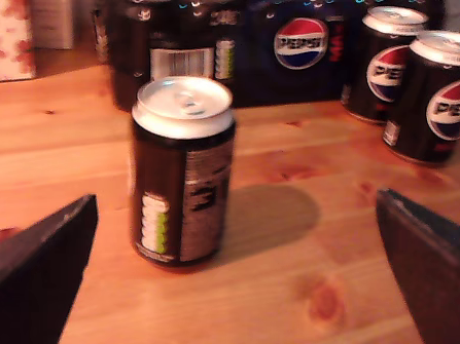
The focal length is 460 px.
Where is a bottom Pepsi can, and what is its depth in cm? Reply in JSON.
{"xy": [444, 70], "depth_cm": 39.7}
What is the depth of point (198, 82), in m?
0.298
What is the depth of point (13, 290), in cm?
7.6
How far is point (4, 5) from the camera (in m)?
0.484
